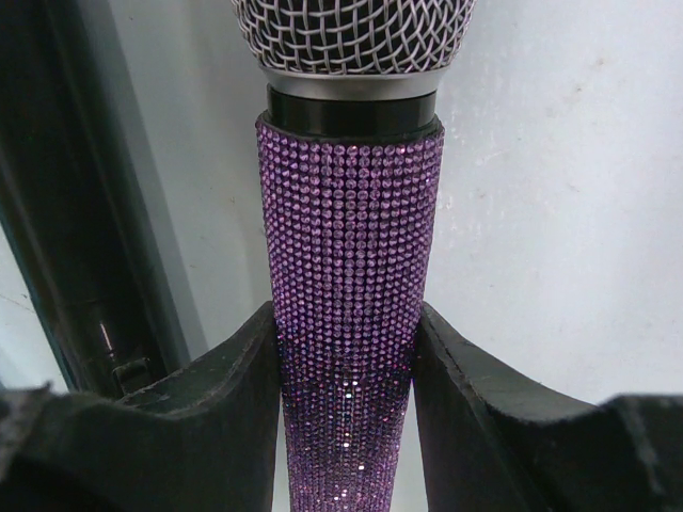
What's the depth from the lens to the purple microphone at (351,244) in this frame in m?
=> 0.097
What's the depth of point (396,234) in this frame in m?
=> 0.098
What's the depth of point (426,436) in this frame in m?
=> 0.111
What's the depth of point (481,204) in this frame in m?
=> 0.155
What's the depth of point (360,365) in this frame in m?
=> 0.112
